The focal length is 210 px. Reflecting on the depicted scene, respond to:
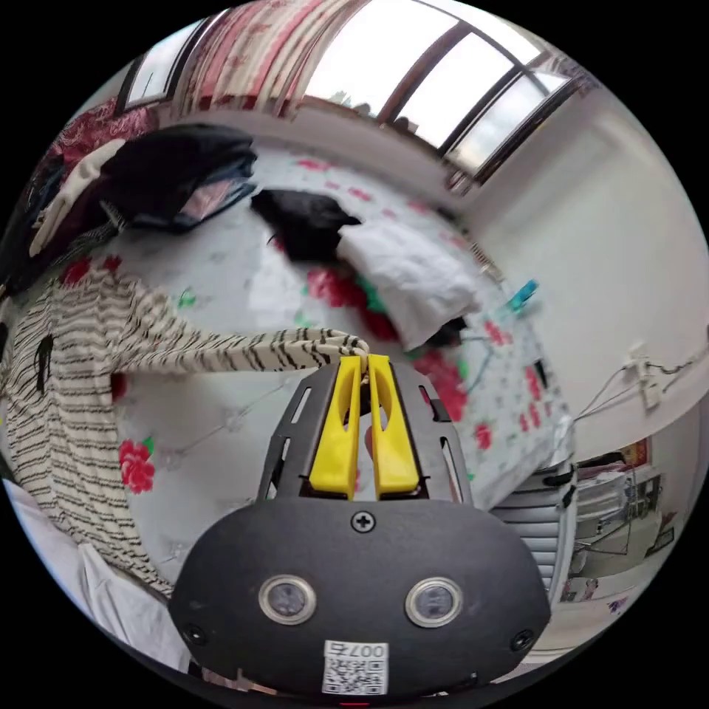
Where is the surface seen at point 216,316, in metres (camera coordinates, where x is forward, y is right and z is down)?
(0.294, -0.225, -0.074)

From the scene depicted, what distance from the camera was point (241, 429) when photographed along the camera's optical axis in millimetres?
247

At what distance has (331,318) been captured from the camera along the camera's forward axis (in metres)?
0.391

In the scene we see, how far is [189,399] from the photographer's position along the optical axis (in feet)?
0.750

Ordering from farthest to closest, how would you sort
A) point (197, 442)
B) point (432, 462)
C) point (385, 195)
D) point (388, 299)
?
point (385, 195) → point (388, 299) → point (197, 442) → point (432, 462)

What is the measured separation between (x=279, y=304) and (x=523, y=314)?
1315mm

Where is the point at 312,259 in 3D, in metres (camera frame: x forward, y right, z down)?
(0.433, -0.091, -0.232)

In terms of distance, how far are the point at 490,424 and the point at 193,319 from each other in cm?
69.9

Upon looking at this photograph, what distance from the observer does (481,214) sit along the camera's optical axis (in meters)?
1.084

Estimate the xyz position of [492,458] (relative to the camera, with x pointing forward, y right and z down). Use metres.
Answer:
(0.425, 0.363, 0.250)

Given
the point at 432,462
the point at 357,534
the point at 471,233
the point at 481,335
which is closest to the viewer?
the point at 357,534

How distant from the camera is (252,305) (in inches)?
13.01

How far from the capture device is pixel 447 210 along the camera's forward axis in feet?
3.906

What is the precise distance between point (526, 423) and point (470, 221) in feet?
4.671

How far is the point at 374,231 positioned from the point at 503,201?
1375 mm

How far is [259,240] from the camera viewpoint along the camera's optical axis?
397 mm

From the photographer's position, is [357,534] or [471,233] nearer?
[357,534]

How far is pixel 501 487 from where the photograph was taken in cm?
40.1

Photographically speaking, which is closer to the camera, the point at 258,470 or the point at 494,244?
the point at 258,470

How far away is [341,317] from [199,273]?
0.973 feet

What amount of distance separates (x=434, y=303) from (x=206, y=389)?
15.14 inches

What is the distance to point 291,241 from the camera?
1.298ft

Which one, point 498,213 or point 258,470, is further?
point 498,213
